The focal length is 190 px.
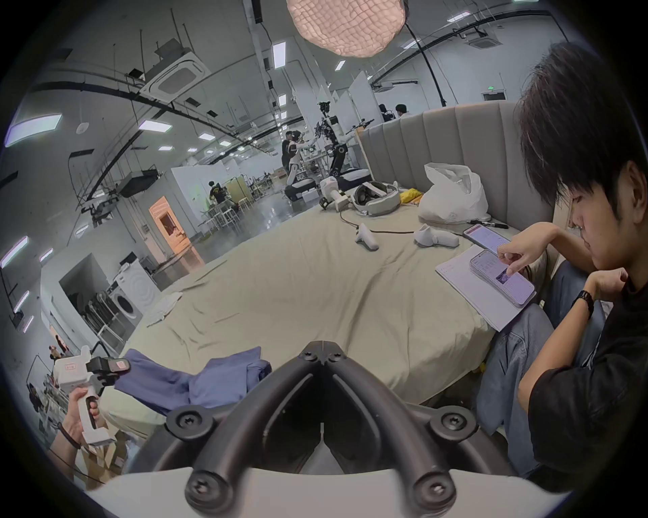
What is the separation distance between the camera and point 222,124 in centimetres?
601.4

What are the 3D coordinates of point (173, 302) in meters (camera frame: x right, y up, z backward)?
(-0.859, -0.247, -0.855)

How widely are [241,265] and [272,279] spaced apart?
0.321 meters

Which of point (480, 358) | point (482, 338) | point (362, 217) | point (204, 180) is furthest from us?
point (204, 180)

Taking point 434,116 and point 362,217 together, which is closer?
point 434,116

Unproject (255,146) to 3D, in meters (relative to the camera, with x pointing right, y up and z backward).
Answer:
(-2.741, 4.505, -6.485)

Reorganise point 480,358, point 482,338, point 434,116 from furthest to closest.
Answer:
point 434,116
point 480,358
point 482,338

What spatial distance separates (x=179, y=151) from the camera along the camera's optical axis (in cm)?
541.5

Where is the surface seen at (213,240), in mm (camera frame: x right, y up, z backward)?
(-3096, 538, -4805)

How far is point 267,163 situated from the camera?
22.965 ft

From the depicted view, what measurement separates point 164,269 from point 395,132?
722.9 cm

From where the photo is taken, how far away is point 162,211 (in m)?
5.733

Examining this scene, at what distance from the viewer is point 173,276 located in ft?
12.171

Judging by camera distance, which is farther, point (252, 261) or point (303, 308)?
point (252, 261)

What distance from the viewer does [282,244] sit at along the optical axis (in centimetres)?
89.9

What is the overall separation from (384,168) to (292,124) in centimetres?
773.6

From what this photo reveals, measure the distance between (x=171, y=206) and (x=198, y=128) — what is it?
10.797 ft

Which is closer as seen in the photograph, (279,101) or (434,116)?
(434,116)

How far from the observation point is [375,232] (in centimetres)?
65.3

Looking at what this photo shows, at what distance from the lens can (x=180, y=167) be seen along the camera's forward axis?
217.01 inches

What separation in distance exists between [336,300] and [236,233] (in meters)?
4.290

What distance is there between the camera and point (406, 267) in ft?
1.487

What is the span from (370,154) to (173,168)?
778.7cm
